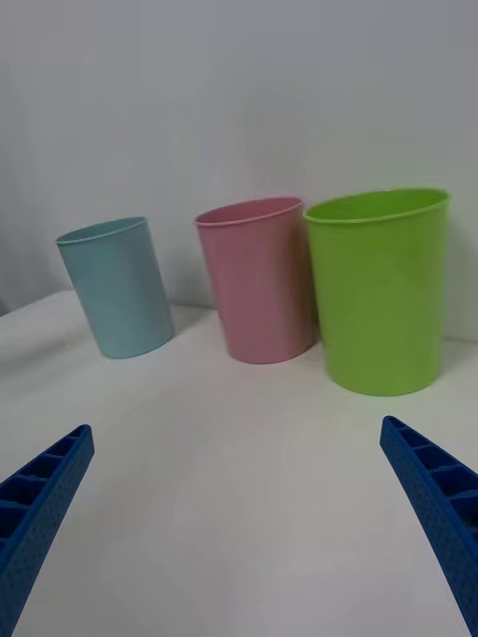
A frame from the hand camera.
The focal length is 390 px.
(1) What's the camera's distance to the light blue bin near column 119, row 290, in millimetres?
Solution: 628 mm
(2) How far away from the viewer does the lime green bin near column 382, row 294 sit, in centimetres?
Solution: 40.6 cm
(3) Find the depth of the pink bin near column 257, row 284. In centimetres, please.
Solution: 51.9 cm
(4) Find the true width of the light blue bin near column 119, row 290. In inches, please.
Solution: 5.5 in
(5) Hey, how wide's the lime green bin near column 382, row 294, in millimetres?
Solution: 137 mm
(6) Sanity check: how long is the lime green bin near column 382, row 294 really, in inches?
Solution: 10.2 in
